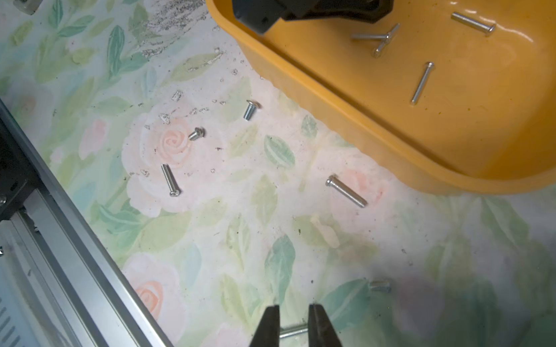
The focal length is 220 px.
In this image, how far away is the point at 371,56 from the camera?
0.650 ft

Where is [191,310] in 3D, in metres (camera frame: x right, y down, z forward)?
(-0.070, 0.105, 0.182)

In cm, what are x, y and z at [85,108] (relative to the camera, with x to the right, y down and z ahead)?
(-21.7, -6.8, 26.8)

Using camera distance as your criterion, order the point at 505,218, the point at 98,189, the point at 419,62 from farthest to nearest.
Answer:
the point at 98,189 > the point at 419,62 > the point at 505,218

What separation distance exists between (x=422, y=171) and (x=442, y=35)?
14.2 centimetres

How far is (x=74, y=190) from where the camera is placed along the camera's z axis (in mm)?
244

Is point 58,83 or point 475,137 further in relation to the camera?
point 58,83

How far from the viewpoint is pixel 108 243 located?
0.218 m

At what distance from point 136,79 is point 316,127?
20.9 cm

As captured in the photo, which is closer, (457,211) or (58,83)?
(457,211)

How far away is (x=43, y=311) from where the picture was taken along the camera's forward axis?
8.49 inches

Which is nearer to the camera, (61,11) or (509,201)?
(509,201)

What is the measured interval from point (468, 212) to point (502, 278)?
0.043 metres

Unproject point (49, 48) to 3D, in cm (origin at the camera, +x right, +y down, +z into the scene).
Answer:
(-29.0, -14.7, 30.9)

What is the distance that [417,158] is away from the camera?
0.368 ft

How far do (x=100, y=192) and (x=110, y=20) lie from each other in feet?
0.670

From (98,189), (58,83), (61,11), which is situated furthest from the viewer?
(61,11)

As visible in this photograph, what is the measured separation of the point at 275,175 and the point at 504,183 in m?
0.142

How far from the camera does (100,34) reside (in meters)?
0.294

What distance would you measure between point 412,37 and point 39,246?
40.2cm

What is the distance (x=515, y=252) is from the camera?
0.139 metres

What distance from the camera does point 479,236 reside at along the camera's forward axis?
14.7cm

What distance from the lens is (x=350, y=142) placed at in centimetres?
18.4
